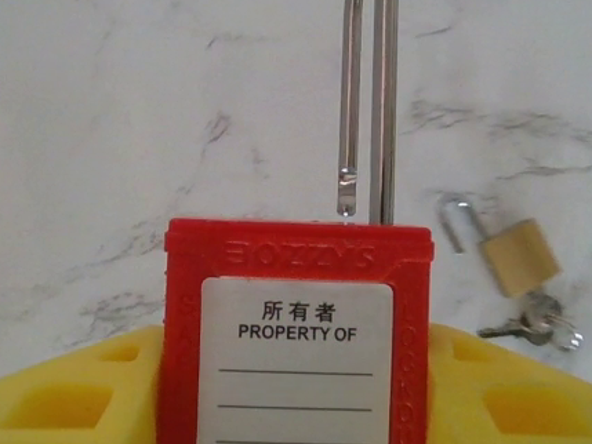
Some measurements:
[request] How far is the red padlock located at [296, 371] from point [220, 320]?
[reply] about 1.2 cm
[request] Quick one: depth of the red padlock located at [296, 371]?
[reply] about 7.4 cm
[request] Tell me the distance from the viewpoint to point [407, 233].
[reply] about 7.9 cm
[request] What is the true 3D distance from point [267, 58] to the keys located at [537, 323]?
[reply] about 15.3 cm
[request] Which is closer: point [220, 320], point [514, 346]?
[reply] point [220, 320]
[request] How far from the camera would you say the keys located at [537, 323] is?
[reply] about 21.9 cm
